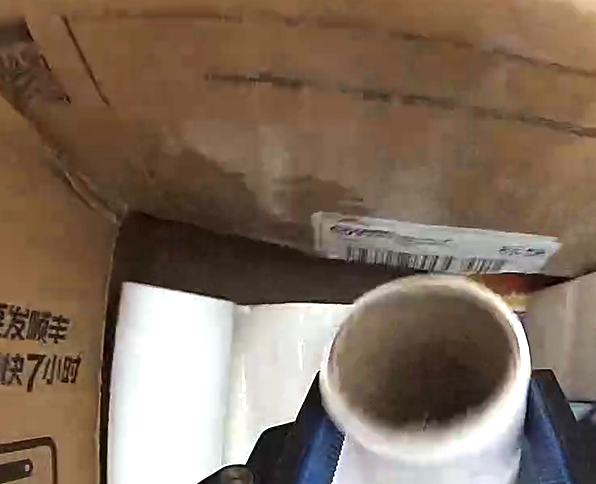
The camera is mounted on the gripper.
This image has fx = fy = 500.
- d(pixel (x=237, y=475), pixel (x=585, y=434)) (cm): 6.4
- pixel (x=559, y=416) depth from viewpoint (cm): 8.4
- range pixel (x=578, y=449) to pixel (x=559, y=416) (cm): 1.1
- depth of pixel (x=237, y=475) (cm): 8.0
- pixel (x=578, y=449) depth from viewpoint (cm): 7.4
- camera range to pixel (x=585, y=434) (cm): 7.7
